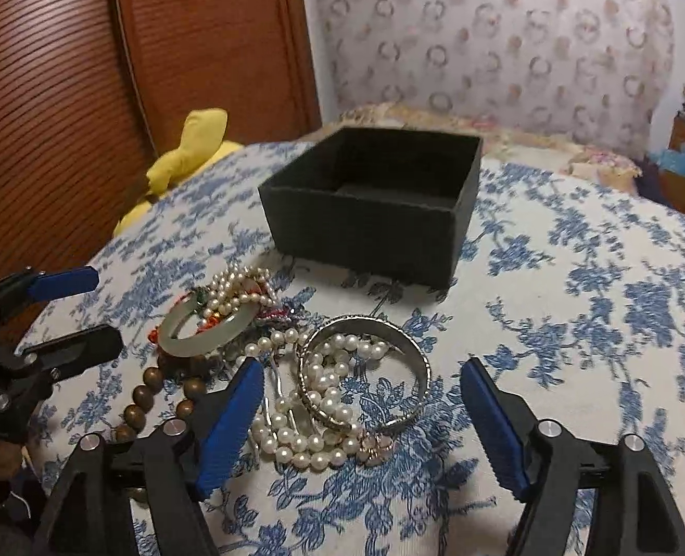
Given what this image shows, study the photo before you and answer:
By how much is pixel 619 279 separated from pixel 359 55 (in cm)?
222.9

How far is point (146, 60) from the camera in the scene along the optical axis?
0.602 metres

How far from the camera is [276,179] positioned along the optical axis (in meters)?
0.212

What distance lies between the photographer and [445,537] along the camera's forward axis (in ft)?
0.297

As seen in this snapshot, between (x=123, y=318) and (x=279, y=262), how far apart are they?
14.0 centimetres

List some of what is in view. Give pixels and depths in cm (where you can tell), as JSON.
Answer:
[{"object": "square matte black box", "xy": [364, 222], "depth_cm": 17.8}, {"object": "engraved silver bangle", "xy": [364, 372]}]

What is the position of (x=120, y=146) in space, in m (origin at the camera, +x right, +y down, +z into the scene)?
(-0.618, -0.360, 0.674)

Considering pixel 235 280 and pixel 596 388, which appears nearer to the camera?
pixel 596 388

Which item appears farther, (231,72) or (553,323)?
(231,72)

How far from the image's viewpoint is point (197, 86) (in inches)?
31.21

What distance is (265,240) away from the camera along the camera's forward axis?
25.5cm

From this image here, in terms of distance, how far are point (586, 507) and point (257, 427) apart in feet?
0.514

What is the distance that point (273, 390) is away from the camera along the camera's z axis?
155 mm

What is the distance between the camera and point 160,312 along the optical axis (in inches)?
8.34

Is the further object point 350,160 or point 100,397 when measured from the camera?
point 350,160

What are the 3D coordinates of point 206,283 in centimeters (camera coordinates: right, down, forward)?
(-10.3, 0.4, 22.7)

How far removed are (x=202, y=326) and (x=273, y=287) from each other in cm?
5.7

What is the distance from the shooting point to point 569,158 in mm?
906
